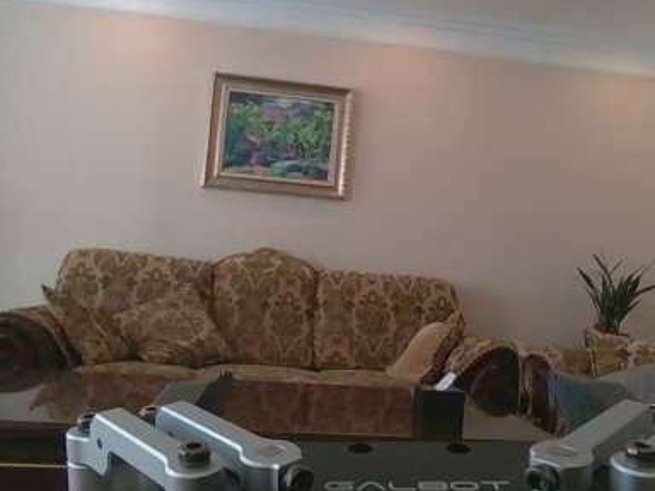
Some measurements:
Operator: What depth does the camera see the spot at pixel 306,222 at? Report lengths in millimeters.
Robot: Around 3797 millimeters.
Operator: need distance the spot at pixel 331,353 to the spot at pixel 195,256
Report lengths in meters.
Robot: Around 0.950 meters.
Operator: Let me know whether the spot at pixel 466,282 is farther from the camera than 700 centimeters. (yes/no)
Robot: No
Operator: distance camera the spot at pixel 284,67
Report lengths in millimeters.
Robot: 3826 millimeters.
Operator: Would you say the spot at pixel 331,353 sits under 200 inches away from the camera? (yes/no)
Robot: Yes
